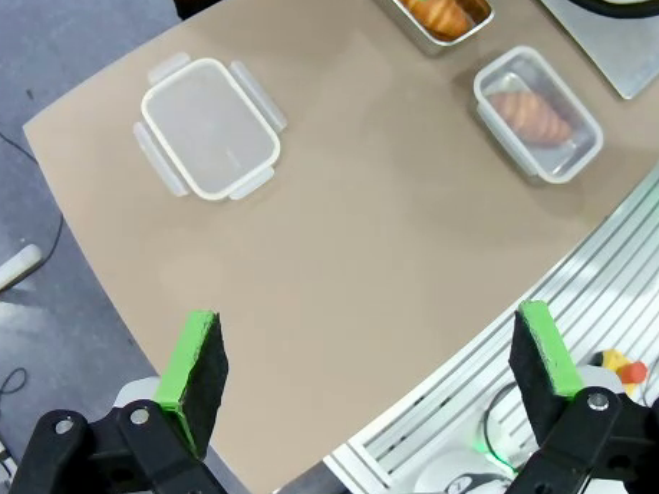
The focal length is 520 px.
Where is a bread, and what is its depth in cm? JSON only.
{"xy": [527, 111], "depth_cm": 74.0}
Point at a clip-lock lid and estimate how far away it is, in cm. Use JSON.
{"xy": [201, 117], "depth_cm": 66.9}
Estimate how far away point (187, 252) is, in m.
0.620
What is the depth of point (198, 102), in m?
0.674
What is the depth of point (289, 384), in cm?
59.4
